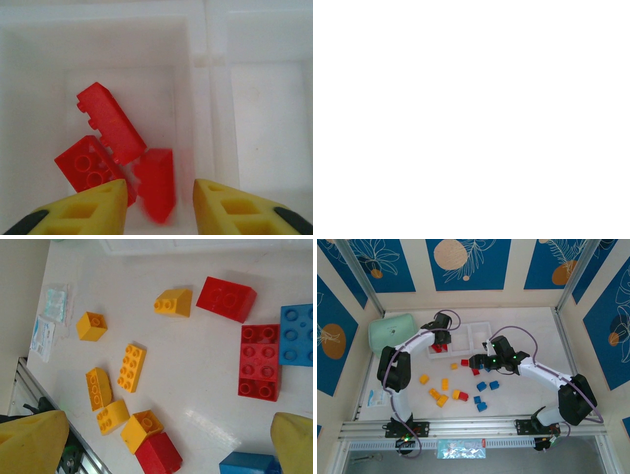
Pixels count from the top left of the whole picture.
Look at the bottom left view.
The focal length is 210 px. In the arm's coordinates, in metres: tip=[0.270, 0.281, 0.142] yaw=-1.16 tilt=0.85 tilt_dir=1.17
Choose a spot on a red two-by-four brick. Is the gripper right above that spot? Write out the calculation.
Red two-by-four brick: pixel (259, 361)
Spot straight below the gripper: (245, 397)
Offset right in the picture ~ 0.013 m
Offset up in the picture ~ 0.030 m
Picture right, in the arm's axes = (cos(yaw), sin(yaw)) = (cos(-1.16), sin(-1.16)) = (0.399, -0.917)
Picture up, in the arm's axes = (-sin(yaw), cos(yaw)) = (0.917, 0.399)
Move = offset right * picture right + offset up * picture up = 0.013 * (0.399, -0.917) + 0.030 * (0.917, 0.399) = (0.033, 0.000) m
Target = tip + move = (0.270, 0.281) + (0.033, 0.000) = (0.303, 0.281) m
Distance to move = sqrt(0.033**2 + 0.000**2) = 0.033 m
Lined up (within 0.02 m)? 0.033 >= 0.02, so no
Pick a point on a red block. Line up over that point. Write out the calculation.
Red block: pixel (226, 298)
Spot straight below the gripper: (245, 397)
Offset right in the picture ~ -0.013 m
Offset up in the picture ~ 0.091 m
Picture right, in the arm's axes = (cos(yaw), sin(yaw)) = (cos(-1.16), sin(-1.16)) = (0.399, -0.917)
Picture up, in the arm's axes = (-sin(yaw), cos(yaw)) = (0.917, 0.399)
Move = offset right * picture right + offset up * picture up = -0.013 * (0.399, -0.917) + 0.091 * (0.917, 0.399) = (0.078, 0.048) m
Target = tip + move = (0.270, 0.281) + (0.078, 0.048) = (0.348, 0.329) m
Distance to move = sqrt(0.078**2 + 0.048**2) = 0.092 m
Lined up to begin with (within 0.02 m)? 0.092 >= 0.02, so no
